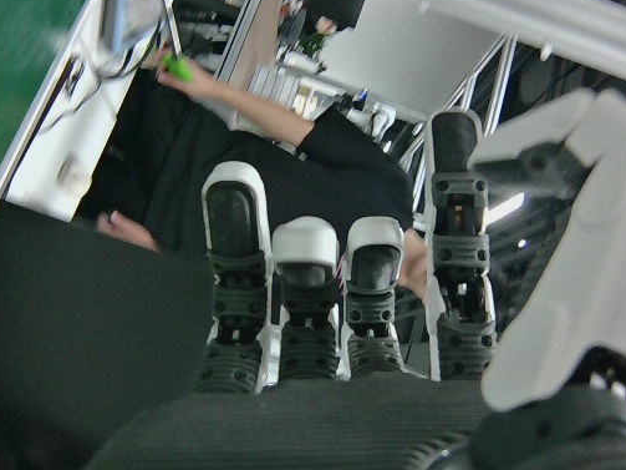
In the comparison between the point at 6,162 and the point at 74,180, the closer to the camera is the point at 6,162.
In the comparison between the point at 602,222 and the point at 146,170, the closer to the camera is the point at 602,222.
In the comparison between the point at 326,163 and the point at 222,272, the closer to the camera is the point at 222,272.
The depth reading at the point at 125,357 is 58.8cm.
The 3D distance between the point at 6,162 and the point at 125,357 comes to 33.0cm.
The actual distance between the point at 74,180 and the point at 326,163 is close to 59.2cm.
